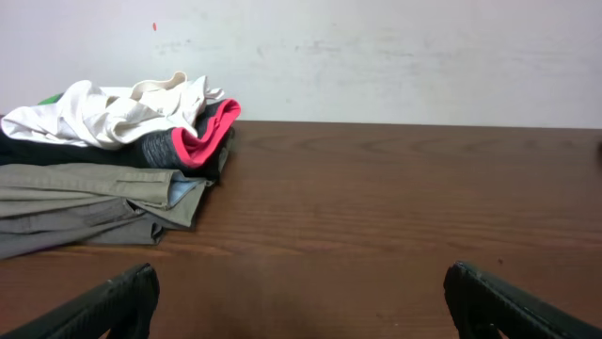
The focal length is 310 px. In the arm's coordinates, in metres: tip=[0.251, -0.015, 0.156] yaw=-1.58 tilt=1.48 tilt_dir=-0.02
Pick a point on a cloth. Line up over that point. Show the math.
Cloth: pixel (101, 118)
Going straight down, the gripper lands: below the picture
Error right in the picture ≈ -0.212 m
Error up in the picture ≈ 0.242 m
Picture right, in the arm's axes = (cos(yaw), sin(yaw)) = (cos(-1.58), sin(-1.58)) = (-0.009, -1.000)
Picture up, in the arm's axes = (-sin(yaw), cos(yaw)) = (1.000, -0.009)
Move = error right × picture right + error up × picture up = -0.212 × (-0.009, -1.000) + 0.242 × (1.000, -0.009) = (0.244, 0.210) m
Goal = tip + move = (0.251, -0.015) + (0.244, 0.210) = (0.495, 0.195) m
Length of the move = √(0.244² + 0.210²) = 0.322 m
Lined up before the move (within 0.02 m)? 0.322 ≥ 0.02, so no
